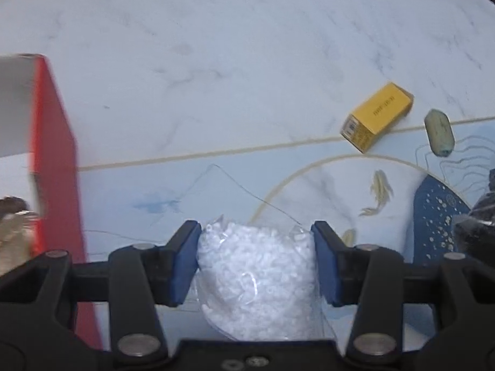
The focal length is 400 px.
Swinging the camera right or left would put the pale green soap bar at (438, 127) farther from the centre of view. Which is it?

Left.

If a grasp were aimed at the exact centre of this view, on which side of the gripper would the pale green soap bar be, left or right?

Right.

